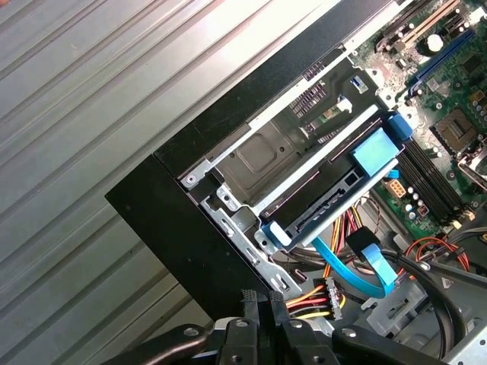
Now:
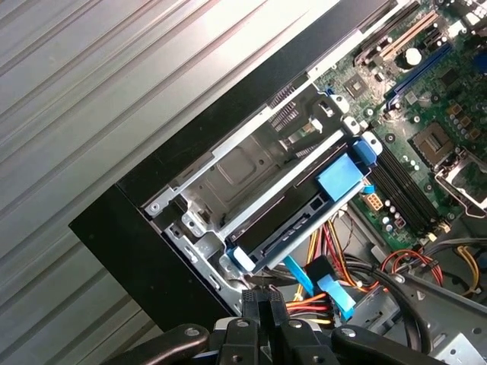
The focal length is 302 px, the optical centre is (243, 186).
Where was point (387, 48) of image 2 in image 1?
[409, 34]
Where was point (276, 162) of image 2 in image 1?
[297, 149]
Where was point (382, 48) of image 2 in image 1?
[403, 34]
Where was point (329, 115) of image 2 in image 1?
[361, 91]
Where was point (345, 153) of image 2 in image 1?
[381, 128]
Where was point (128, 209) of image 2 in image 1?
[166, 179]
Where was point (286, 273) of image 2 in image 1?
[312, 258]
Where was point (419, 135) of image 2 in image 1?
[441, 122]
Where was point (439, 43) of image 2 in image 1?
[461, 29]
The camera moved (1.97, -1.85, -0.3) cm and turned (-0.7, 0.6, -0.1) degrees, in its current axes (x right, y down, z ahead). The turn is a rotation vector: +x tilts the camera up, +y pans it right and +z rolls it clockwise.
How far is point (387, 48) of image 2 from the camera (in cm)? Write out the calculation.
In image 1: (409, 34)
Lens distortion: small
With the camera's turn undone = (409, 34) rotated by (0.7, -0.6, 0.1) degrees = (406, 31)
Shift in x = 406 - 387 = 19 px
Pixels from centre = 406 - 243 = 163 px
Depth = (focal length × move right - pixels from centre × move ahead) / shift = (302 × 1.97 - 163 × (-0.3)) / 19 = (594.94 - (-48.9)) / 19 = 643.84 / 19 = 33.9 cm
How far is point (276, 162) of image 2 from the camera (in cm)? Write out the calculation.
In image 1: (297, 149)
Lens distortion: small
With the camera's turn undone = (297, 149) rotated by (0.7, -0.6, 0.1) degrees = (294, 145)
Shift in x = 294 - 276 = 18 px
Pixels from centre = 294 - 243 = 51 px
Depth = (focal length × move right - pixels from centre × move ahead) / shift = (302 × 1.97 - 51 × (-0.3)) / 18 = (594.94 - (-15.3)) / 18 = 610.24 / 18 = 33.9 cm
